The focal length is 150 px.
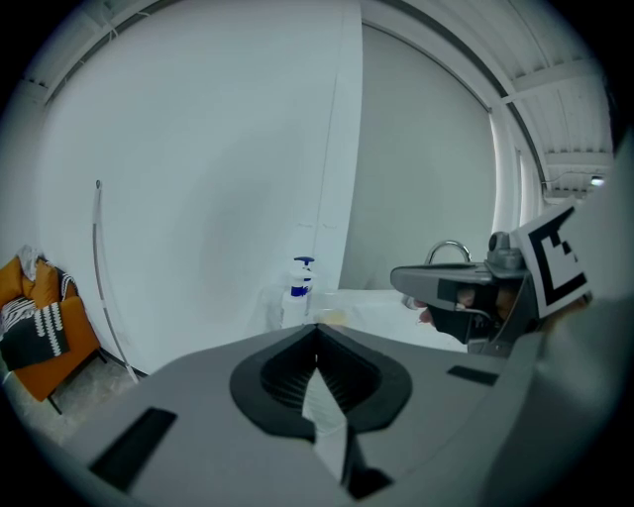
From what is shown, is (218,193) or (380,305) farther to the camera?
(380,305)

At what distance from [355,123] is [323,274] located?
0.489 meters

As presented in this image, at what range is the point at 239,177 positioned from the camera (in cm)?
35.6

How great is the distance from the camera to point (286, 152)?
362 mm

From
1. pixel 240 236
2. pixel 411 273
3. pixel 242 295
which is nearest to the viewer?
pixel 411 273

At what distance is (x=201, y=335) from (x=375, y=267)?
2.640 ft

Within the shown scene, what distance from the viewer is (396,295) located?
508mm

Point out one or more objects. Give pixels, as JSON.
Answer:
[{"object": "soap", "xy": [332, 318]}]

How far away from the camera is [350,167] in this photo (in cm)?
40.0

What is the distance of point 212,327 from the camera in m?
0.435

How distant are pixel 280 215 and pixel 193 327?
51.8cm

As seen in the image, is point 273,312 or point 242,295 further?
point 242,295

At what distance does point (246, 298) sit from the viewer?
433mm

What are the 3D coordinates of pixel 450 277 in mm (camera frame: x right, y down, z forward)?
(109, 20, 98)

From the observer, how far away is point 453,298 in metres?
0.095

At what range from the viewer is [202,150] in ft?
1.032

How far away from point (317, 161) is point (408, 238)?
0.595 m

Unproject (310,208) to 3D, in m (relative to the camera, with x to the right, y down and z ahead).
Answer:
(-0.020, -0.127, 0.409)
